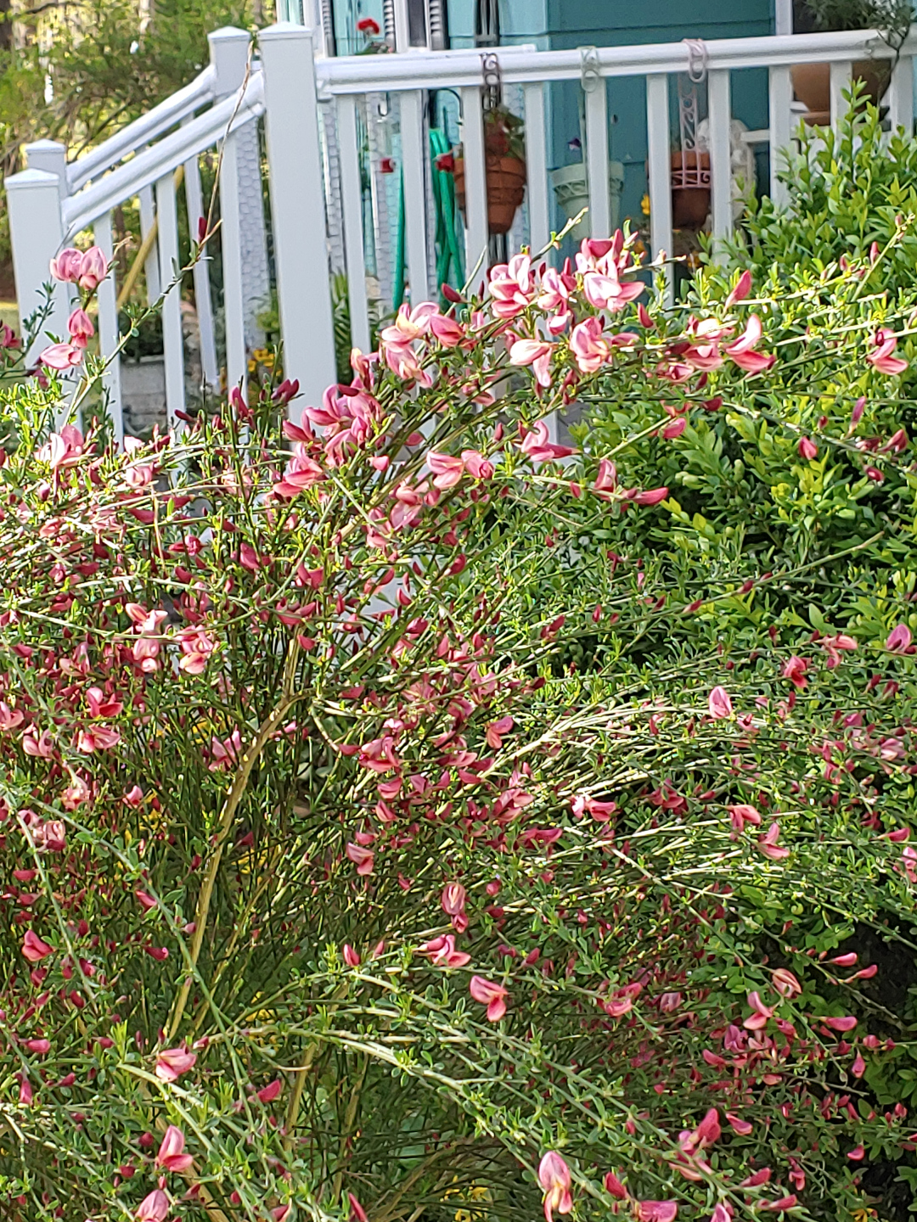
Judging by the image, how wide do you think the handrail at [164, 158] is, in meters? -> Around 0.07 meters.
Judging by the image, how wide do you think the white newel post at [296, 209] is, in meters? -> Around 0.10 meters.
